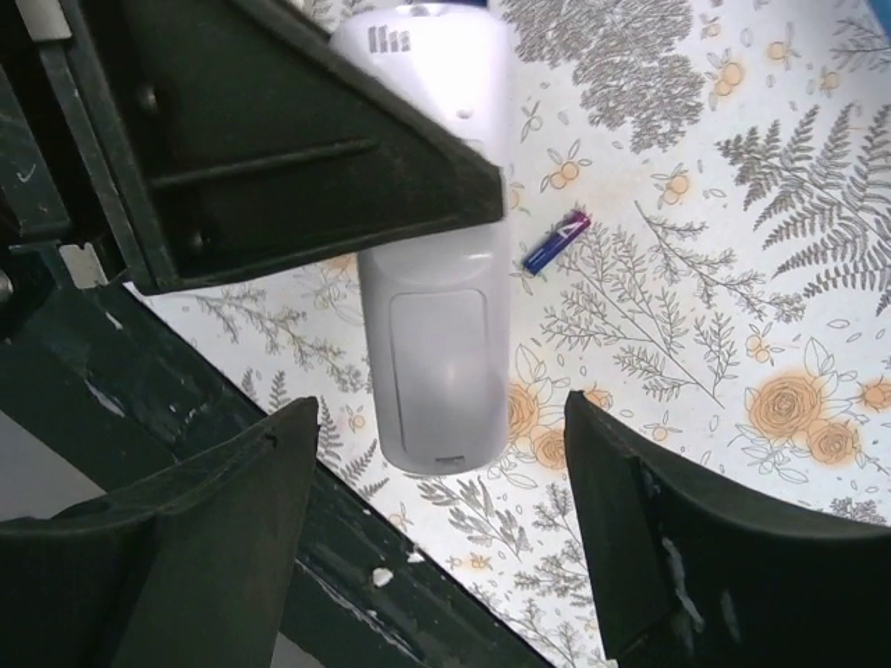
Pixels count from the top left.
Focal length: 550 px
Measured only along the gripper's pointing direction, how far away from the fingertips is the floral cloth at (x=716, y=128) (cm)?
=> About 19.3 cm, forward only.
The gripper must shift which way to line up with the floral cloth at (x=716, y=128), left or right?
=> Right, judging by the image.
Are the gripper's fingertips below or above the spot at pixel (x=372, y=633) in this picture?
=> The gripper's fingertips appear above the spot at pixel (x=372, y=633) in the picture.
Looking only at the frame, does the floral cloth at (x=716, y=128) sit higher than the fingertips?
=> Yes.
